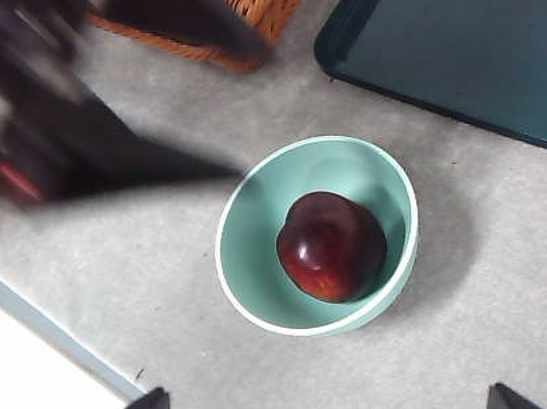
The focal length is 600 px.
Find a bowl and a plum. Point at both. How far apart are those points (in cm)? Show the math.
Bowl: pixel (250, 229), depth ≈ 37.9 cm
Plum: pixel (332, 245), depth ≈ 31.9 cm
Difference across the image ≈ 5.3 cm
Depth difference = 37.9 − 31.9 = 6.0 cm
Distance = √(difference across the image² + depth difference²) = √(5.3² + 6.0²) = 8.0 cm
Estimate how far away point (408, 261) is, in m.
0.324
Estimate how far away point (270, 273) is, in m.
0.380
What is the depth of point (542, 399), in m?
0.312
